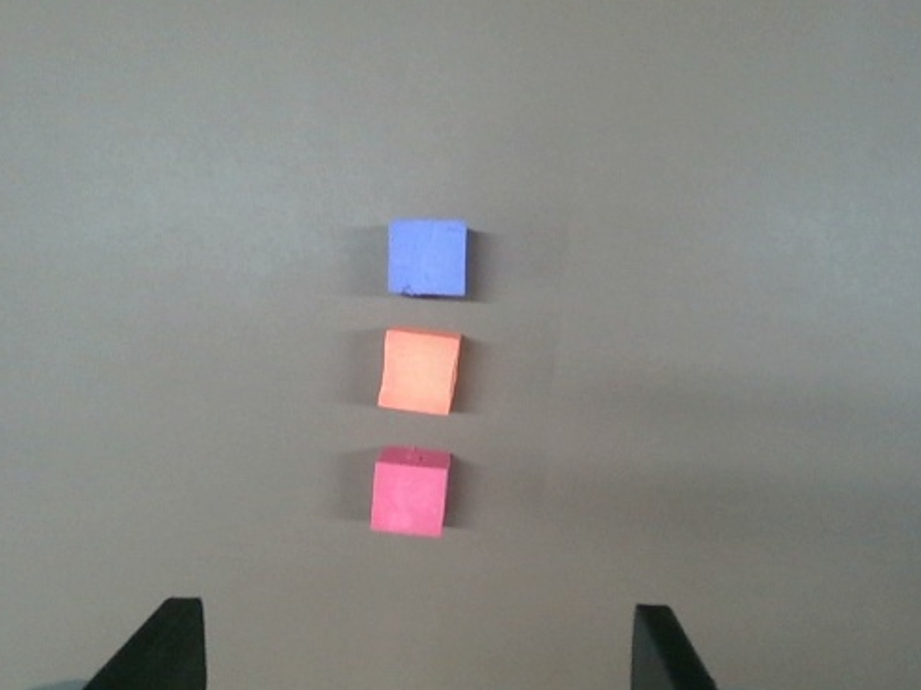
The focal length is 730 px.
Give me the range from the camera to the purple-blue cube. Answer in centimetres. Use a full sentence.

The photo places the purple-blue cube at a depth of 58.0 cm.

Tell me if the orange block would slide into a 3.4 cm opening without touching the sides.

no

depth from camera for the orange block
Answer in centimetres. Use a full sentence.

From the viewpoint of this photo, the orange block is 58.9 cm away.

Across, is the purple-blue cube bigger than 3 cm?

yes

